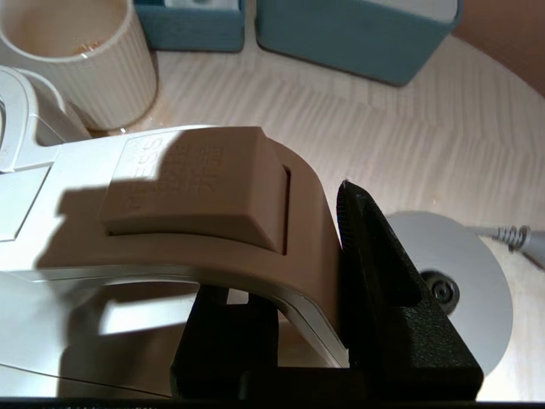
The point at 392,51 has a depth from the camera of 0.323 meters.
Along the camera's viewing axis, the white base disc at pixel 455,284 is 0.282 meters out.
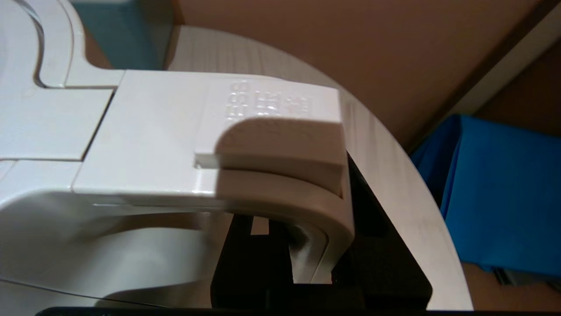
The blue cloth at pixel 504,197 has a depth from the camera of 0.461 meters.
Along the camera's viewing axis, the point at 521,218 is 0.466 meters out.
